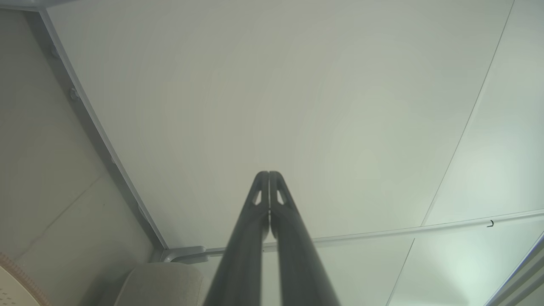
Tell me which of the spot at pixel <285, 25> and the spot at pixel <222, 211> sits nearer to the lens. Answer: the spot at pixel <285, 25>
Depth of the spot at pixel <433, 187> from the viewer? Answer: about 0.777 m
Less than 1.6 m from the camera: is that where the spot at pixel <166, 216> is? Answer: yes
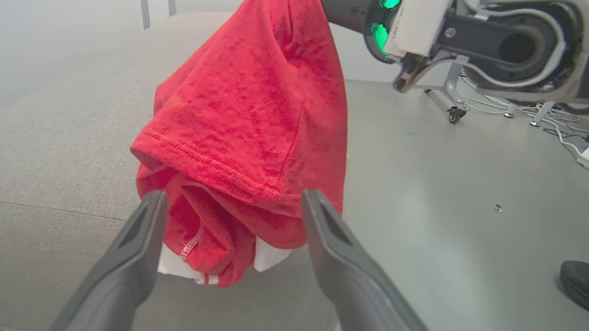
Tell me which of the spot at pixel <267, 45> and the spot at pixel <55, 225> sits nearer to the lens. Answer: the spot at pixel <267, 45>
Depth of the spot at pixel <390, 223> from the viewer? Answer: about 0.883 m
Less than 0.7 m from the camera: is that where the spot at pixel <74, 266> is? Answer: yes
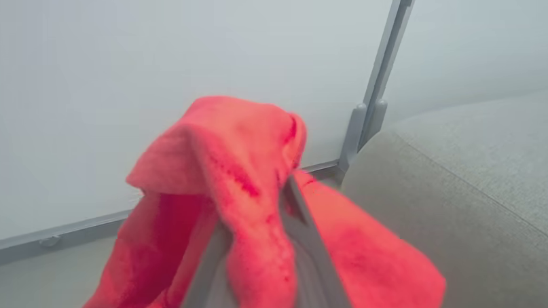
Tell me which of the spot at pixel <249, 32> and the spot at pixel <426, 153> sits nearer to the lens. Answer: the spot at pixel <426, 153>
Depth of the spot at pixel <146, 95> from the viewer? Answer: about 0.540 m
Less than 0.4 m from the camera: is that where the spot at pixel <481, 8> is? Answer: no
